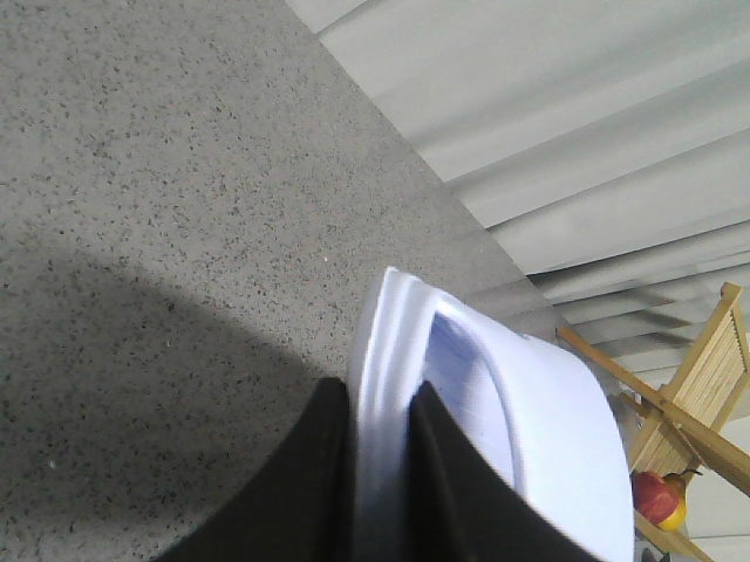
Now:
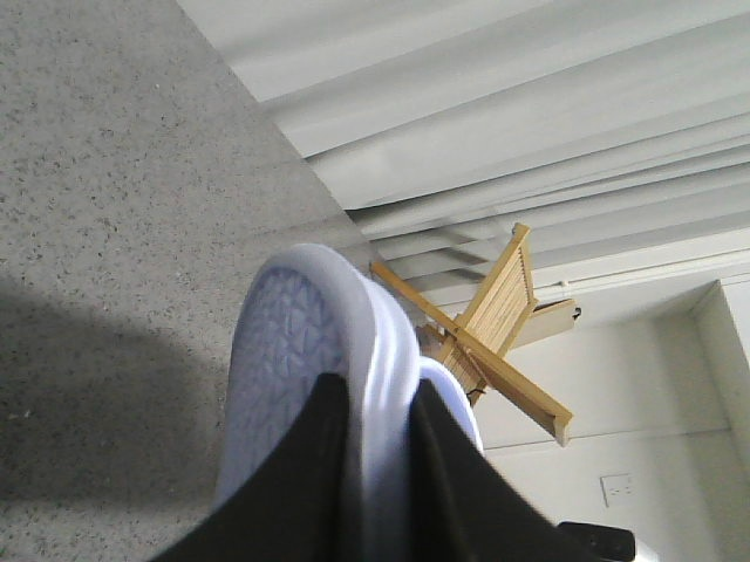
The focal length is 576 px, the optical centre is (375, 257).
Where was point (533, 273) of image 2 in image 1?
[747, 336]
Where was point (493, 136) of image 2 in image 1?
[691, 192]
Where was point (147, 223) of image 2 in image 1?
[363, 304]
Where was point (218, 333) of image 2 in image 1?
hidden
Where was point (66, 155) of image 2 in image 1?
[304, 251]
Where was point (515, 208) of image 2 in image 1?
[719, 266]
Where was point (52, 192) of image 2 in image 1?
[296, 284]
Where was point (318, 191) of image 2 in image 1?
[501, 260]
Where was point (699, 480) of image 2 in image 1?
out of view
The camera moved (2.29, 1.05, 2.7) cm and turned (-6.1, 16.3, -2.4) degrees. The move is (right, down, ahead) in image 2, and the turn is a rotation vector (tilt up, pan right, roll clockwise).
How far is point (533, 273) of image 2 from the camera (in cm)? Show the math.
Match in image 1: (747, 336)
Lens distortion: small
Corrected for the turn = (747, 336) rotated by (6.1, -16.3, 2.4) degrees = (542, 278)
Parallax in x = 542 − 533 = 9 px, too small to triangulate
Depth by eye ≈ 130.1 cm
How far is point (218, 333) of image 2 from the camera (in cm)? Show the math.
Match in image 1: hidden, so can't triangulate
Depth by eye ≈ 47.3 cm
